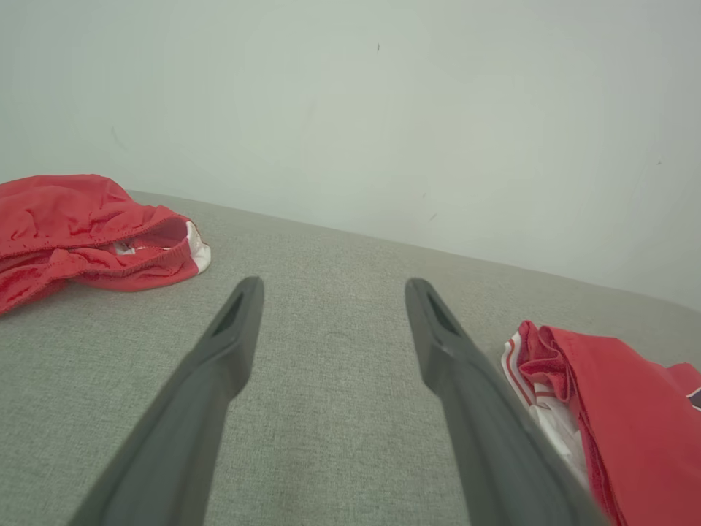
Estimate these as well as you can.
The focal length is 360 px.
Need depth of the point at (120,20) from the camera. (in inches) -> 20 inches from the camera.
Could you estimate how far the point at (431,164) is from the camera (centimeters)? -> The camera is 65 centimeters from the point at (431,164).
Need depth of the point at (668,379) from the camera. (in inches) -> Roughly 12 inches.
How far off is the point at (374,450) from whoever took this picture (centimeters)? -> It's about 21 centimeters away.
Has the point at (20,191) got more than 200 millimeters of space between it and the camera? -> yes
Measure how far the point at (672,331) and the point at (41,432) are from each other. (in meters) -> I'd say 0.65 meters.
